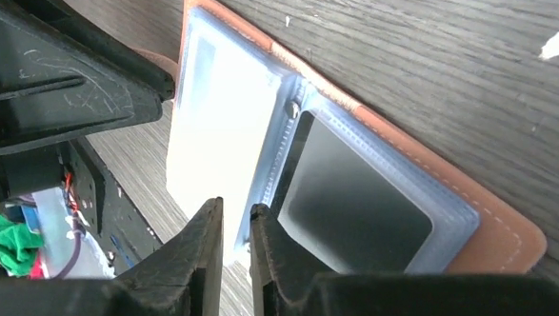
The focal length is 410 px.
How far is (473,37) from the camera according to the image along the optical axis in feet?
0.324

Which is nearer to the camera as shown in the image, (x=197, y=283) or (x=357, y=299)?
(x=357, y=299)

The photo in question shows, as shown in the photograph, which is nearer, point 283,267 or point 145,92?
point 283,267

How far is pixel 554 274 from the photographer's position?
0.318ft

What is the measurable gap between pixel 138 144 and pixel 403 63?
0.675 feet

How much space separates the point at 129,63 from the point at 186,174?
0.202ft

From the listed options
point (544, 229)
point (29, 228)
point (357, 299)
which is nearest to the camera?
point (357, 299)

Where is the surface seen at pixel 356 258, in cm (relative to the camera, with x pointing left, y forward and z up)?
(-2.3, 12.5, -3.0)

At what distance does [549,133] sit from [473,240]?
0.030m

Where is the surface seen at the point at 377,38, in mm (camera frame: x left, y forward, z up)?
(-27, 118, 33)

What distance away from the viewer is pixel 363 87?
0.410 feet

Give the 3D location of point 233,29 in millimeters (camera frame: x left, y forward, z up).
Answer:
(18, 160, 50)

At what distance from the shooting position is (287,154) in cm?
14.3

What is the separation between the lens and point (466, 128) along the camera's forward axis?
0.105m

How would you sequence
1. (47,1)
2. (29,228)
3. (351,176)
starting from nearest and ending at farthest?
(351,176), (47,1), (29,228)

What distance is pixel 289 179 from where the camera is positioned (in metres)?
0.145

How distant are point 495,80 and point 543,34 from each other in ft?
0.041

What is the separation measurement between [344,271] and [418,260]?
28 mm

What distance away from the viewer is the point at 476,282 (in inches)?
1.40

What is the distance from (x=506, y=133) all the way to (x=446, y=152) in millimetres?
15

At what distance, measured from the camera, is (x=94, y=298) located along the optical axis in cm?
3.2

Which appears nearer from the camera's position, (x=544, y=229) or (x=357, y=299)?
(x=357, y=299)

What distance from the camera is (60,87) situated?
6.58 inches
